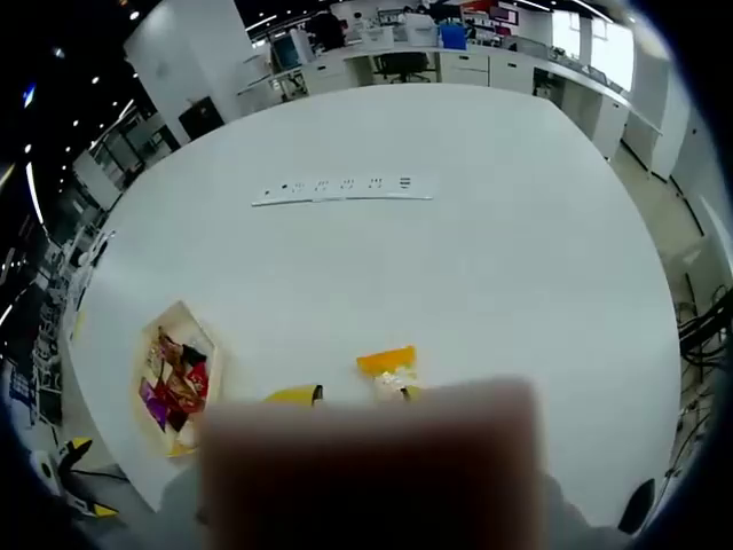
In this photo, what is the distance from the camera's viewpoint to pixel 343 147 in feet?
1.33

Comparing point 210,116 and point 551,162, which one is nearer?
point 551,162

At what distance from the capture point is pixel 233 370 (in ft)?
0.74

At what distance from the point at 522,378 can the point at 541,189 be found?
10.55 inches

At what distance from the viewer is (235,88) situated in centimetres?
169.3

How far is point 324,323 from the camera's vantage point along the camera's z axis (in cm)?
23.6

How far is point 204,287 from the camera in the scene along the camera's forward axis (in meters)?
0.30

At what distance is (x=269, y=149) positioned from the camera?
1.588 feet

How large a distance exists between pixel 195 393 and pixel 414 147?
473 mm

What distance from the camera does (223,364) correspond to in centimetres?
23.1

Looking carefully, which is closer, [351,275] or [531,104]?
[351,275]

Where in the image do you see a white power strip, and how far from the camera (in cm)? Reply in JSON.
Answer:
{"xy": [344, 189], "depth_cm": 33.5}

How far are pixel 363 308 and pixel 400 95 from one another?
614 millimetres

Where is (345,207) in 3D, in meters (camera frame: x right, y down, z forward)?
(-0.026, -0.095, 0.314)

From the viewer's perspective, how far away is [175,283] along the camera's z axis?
1.056 feet

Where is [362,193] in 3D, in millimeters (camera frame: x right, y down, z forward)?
(-3, -119, 323)

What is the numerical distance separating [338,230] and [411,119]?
331mm

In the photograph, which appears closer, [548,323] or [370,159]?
[548,323]
